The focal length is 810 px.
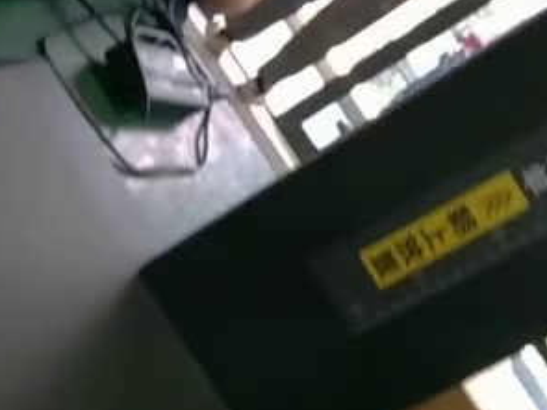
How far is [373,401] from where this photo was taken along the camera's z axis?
0.458m

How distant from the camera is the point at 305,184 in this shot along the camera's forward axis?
0.438 metres

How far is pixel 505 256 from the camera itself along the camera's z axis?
0.418 metres

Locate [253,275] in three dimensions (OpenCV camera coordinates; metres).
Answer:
(-0.011, 0.038, 0.457)

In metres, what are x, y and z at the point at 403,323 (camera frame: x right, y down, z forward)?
(0.071, 0.063, 0.443)

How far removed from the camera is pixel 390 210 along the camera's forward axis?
42.9cm

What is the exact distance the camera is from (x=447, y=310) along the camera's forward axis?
43.5 centimetres

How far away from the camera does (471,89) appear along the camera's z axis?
1.312 feet

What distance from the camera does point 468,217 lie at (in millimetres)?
418

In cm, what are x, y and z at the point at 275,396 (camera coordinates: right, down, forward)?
(0.2, 10.7, 46.9)

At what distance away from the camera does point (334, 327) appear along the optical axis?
453 millimetres

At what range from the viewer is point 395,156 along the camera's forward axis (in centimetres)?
42.1
